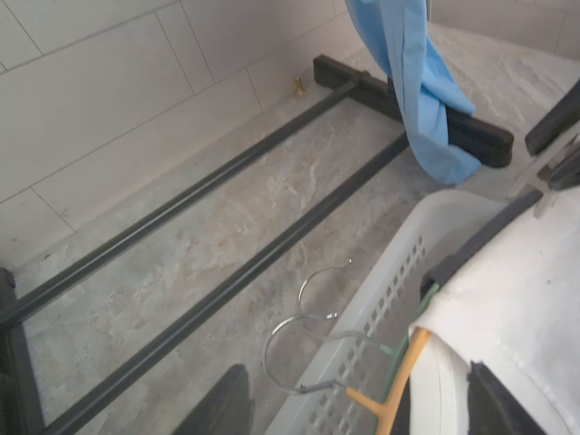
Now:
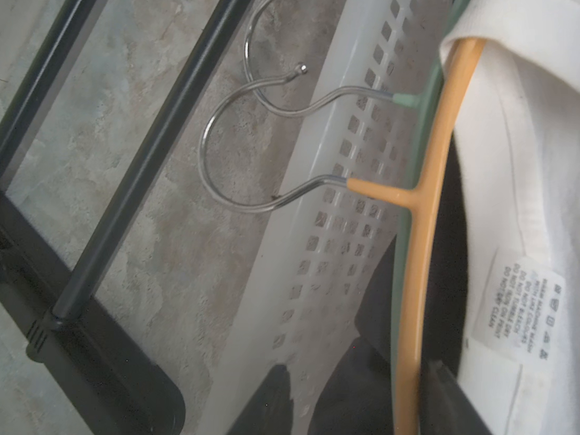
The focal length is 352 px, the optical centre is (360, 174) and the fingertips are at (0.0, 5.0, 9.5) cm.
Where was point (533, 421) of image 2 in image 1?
out of view
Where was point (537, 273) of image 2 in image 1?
out of view
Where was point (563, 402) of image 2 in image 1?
out of view
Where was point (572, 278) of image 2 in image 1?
out of view
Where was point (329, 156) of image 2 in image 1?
[332, 372]
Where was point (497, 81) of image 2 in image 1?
[437, 354]
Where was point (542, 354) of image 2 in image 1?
out of view
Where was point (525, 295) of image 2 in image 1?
out of view
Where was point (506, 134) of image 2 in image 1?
[439, 387]
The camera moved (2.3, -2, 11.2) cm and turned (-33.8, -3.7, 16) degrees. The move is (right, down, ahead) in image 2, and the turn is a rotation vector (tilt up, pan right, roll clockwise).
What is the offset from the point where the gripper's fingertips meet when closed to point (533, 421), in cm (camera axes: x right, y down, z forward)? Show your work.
In image 1: out of view, so can't triangulate
Depth by eye ≈ 9.4 cm
Right of the camera ≈ 4.7 cm
Down from the camera ≈ 6.2 cm
From the fingertips = (right, down, depth) - fingertips = (4.7, 6.2, 9.4) - (0.0, 5.0, 9.5) = (4.7, 1.2, -0.1) cm
Between the fingers? maybe
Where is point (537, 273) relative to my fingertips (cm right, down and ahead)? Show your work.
In image 1: out of view, so can't triangulate
Depth by eye ≈ 10.4 cm
Right of the camera ≈ 5.3 cm
Down from the camera ≈ 2.7 cm
From the fingertips = (right, down, depth) - fingertips = (5.3, 2.7, 10.4) - (0.0, 5.0, 9.5) = (5.3, -2.3, 0.9) cm
Between the fingers? no
